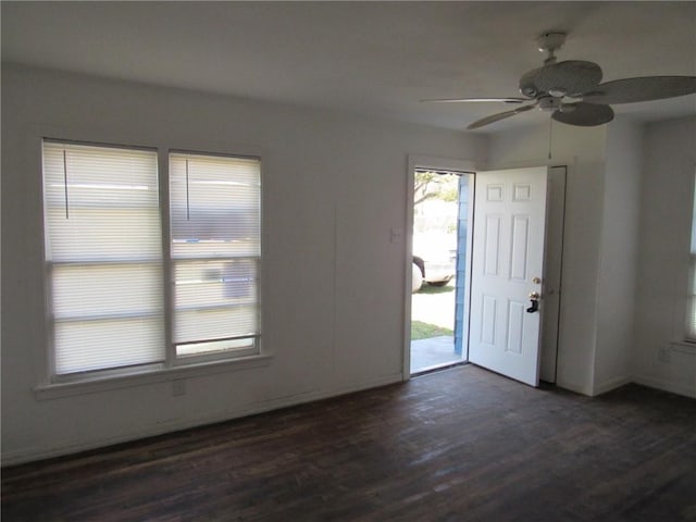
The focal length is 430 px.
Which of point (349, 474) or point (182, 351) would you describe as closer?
point (349, 474)

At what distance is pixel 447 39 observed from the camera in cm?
210

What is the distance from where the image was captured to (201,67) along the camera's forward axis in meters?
2.54

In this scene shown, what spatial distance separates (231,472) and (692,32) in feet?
11.0

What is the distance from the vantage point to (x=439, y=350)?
16.9ft

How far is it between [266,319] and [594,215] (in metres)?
2.93

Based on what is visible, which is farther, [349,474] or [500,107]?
[500,107]

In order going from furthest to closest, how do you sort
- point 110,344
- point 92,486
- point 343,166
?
point 343,166, point 110,344, point 92,486

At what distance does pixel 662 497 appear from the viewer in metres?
2.41

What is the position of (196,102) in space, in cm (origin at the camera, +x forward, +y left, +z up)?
(305, 107, 112)

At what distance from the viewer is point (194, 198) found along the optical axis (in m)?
3.10

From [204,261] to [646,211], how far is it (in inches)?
155

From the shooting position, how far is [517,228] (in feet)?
13.4

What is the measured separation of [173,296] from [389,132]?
2.30m

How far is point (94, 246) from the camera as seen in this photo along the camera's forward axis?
2805mm

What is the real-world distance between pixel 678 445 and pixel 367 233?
9.03 ft

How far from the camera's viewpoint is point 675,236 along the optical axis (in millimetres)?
3852

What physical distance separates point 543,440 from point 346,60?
2817 mm

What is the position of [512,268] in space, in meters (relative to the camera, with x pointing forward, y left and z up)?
(4.13, -1.58, -0.07)

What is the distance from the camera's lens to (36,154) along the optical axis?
260 cm

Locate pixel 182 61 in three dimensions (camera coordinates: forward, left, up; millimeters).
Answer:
(2432, 935, 1125)

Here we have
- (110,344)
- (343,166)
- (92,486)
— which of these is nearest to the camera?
(92,486)
